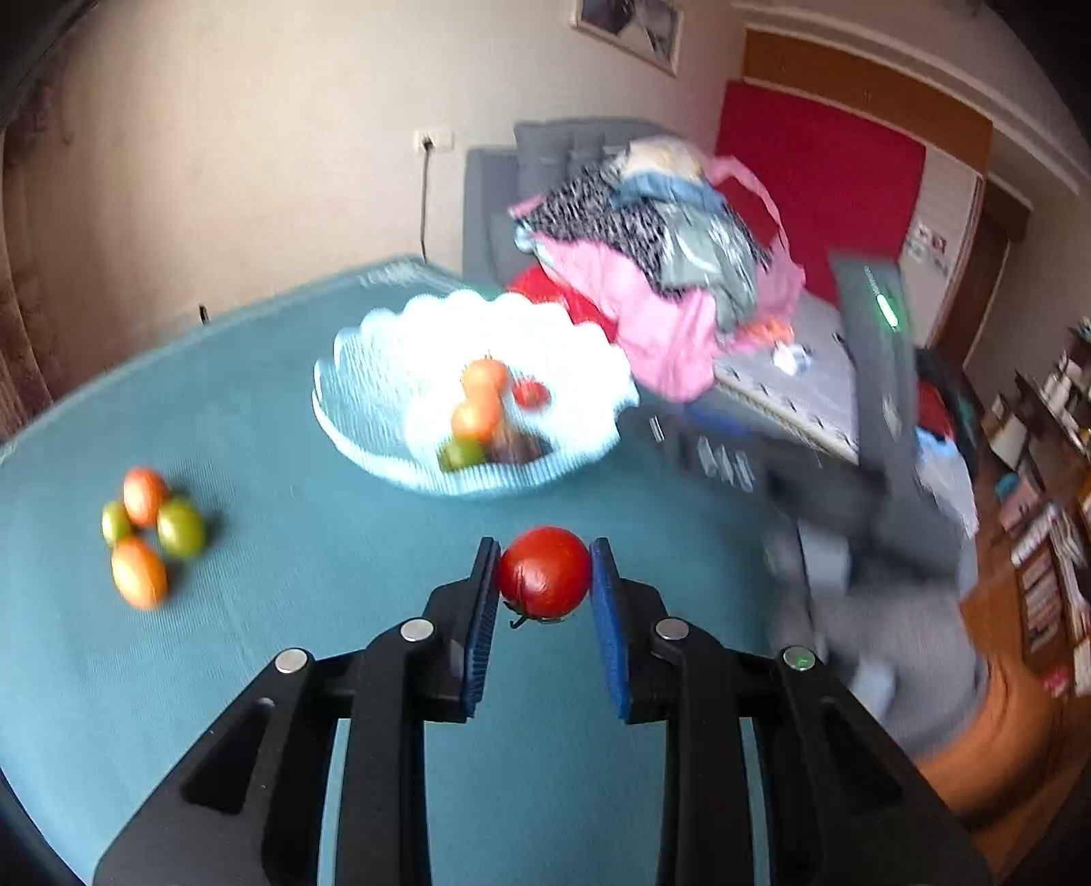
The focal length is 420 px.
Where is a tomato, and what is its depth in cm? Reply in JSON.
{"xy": [544, 571], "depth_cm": 11.1}
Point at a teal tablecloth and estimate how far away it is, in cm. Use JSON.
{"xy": [287, 614], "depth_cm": 18.5}
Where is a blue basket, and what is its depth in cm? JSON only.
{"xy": [382, 437], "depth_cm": 27.2}
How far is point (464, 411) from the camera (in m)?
0.275
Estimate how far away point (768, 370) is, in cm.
119.4
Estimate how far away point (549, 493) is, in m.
0.277
